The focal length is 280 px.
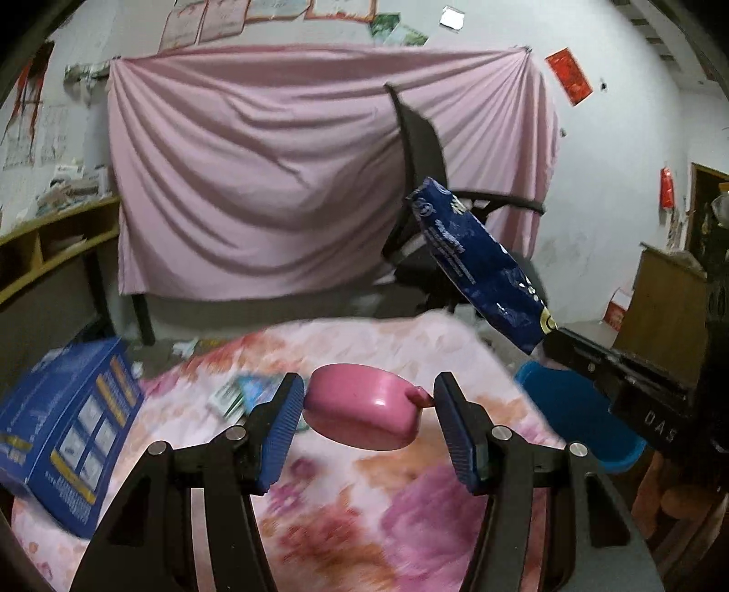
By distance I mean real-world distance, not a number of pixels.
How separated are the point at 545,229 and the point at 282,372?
146.4 cm

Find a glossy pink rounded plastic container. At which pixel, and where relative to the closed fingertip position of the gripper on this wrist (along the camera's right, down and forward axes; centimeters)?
[365,408], offset (0.0, 0.3, -3.0)

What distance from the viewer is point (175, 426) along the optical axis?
0.189m

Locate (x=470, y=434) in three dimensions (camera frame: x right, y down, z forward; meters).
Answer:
(0.030, 0.037, 0.071)

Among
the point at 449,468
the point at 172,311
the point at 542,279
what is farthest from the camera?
the point at 542,279

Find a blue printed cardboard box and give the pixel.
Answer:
(69, 437)

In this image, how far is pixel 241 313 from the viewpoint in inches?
43.85

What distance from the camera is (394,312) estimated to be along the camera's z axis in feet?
4.046

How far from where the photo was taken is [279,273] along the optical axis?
1.004 m

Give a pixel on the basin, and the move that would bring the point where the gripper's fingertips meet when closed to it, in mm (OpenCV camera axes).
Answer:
(574, 410), offset (400, 162, 269)

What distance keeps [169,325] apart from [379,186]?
43.40 inches

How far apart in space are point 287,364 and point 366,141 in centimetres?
87.8

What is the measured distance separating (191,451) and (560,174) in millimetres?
1657

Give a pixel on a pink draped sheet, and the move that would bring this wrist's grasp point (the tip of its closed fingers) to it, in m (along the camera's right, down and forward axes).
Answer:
(274, 182), offset (-0.319, -0.469, 0.737)

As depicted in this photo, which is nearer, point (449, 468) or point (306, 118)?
point (449, 468)

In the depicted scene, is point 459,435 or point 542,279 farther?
point 542,279

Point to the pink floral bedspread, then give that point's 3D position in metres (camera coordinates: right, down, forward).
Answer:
(410,524), at (0.029, 0.140, 0.140)

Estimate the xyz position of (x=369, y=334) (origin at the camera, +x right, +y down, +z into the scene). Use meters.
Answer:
(0.005, 0.033, 0.340)

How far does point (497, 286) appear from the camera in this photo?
0.143 metres

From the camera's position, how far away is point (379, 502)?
6.13 inches

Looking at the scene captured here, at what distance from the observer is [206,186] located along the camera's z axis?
80.7 cm

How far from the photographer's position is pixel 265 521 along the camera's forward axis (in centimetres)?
13.4
